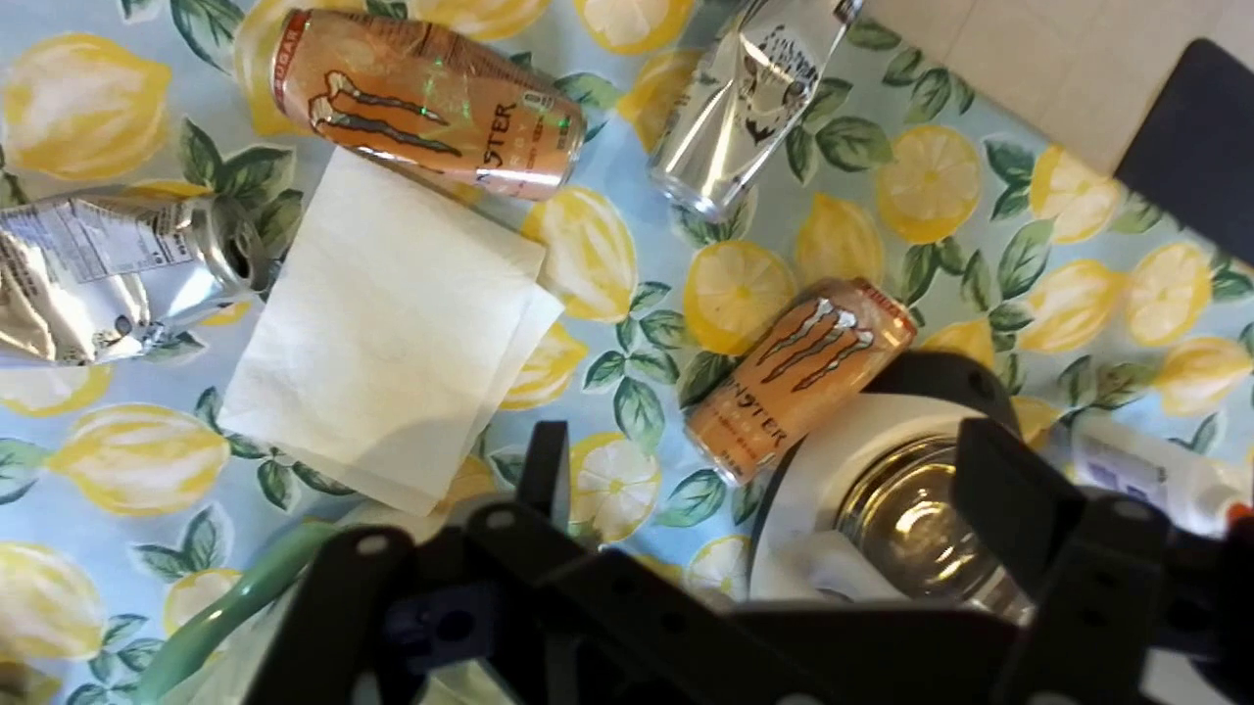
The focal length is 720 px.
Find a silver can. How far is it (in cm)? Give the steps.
Position in the image: (750, 91)
Opposite edges: (703, 56), (797, 121)
Apparent size = sqrt((797 - 703)^2 + (121 - 56)^2) = 114 px
Physical size ≈ 6.2 cm
Distance from the camera = focal length * physical size / apparent size = 720 * 6.2 / 114 = 39.2 cm
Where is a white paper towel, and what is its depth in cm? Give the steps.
Position in the image: (411, 314)
Opposite edges: (332, 476), (459, 205)
Apparent size = sqrt((459 - 332)^2 + (476 - 205)^2) = 299 px
Physical size ≈ 18.7 cm
Distance from the camera = focal length * physical size / apparent size = 720 * 18.7 / 299 = 45.0 cm
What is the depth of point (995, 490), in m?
0.142
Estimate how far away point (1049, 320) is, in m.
0.505
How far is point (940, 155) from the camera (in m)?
0.461
